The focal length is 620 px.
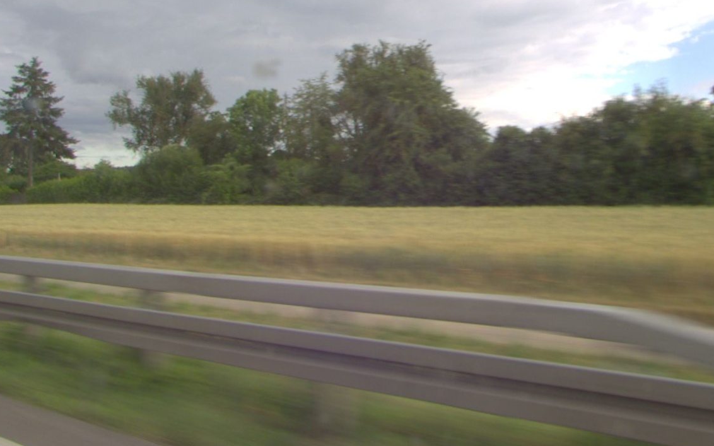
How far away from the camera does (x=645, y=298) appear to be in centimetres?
1134

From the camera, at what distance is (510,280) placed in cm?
1331

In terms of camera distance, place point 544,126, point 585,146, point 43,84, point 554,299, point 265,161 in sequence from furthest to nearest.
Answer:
point 43,84
point 265,161
point 544,126
point 585,146
point 554,299

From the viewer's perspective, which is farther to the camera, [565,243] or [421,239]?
[421,239]

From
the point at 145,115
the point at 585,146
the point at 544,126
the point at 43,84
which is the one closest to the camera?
the point at 585,146

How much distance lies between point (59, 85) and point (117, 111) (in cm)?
631

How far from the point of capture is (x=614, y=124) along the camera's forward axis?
109ft

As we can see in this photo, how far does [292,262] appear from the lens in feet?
58.5

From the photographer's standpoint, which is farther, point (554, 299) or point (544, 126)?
point (544, 126)

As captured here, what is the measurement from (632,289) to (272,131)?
51948mm

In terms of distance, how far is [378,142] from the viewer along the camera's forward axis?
146ft

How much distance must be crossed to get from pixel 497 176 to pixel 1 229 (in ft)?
83.7

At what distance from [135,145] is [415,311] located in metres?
71.6

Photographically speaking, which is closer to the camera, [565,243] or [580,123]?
[565,243]

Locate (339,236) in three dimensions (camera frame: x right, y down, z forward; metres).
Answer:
(-0.49, 0.40, 18.87)

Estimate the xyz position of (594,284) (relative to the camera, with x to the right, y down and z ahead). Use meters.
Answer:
(4.89, 1.23, 12.40)

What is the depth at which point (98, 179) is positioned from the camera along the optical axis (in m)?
63.0

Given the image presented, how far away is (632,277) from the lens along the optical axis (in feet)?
39.2

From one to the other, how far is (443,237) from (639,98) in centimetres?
2210

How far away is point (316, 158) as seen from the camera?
53.6 m

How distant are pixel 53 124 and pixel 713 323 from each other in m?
75.9

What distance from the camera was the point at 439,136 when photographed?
1702 inches

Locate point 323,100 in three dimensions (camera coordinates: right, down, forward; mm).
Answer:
(-2957, -10880, 57307)
